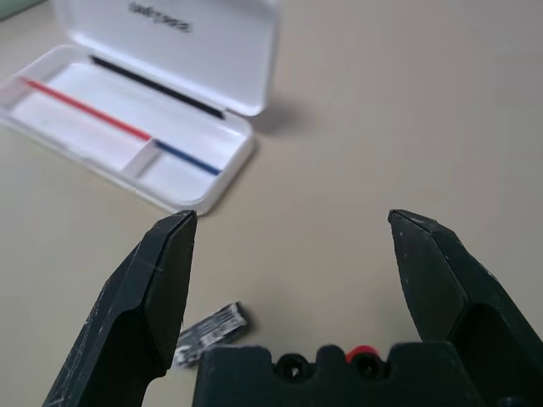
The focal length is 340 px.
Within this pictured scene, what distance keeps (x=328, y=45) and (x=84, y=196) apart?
0.863 feet

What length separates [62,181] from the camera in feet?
0.79

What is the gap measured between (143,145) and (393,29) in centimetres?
28.4

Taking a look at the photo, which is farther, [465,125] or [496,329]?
[465,125]

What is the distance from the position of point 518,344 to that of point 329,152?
20.6 cm

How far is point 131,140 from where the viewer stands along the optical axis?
257 millimetres

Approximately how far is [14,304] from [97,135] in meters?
0.13

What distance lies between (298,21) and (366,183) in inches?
8.34

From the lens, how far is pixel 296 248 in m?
0.22

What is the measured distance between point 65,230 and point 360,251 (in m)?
0.19

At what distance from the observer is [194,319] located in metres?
0.20

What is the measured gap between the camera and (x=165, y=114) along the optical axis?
27.2 cm

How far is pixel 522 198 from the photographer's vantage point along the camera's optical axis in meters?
0.24

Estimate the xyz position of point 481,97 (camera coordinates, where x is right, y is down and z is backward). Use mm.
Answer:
(194, -95, -298)

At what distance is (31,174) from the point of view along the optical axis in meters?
0.24

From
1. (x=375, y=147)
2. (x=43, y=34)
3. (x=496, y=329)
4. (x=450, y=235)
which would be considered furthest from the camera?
(x=43, y=34)

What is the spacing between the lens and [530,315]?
199 mm

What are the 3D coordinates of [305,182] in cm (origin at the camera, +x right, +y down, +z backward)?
(2.8, -1.5, -24.6)

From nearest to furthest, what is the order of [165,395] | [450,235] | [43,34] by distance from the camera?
[450,235], [165,395], [43,34]

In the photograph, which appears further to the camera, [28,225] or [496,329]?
[28,225]

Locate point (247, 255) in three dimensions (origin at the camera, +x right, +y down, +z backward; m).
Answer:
(-0.012, 0.034, -0.219)

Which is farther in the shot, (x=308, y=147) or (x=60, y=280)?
(x=308, y=147)

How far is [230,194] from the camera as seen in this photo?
0.24 m
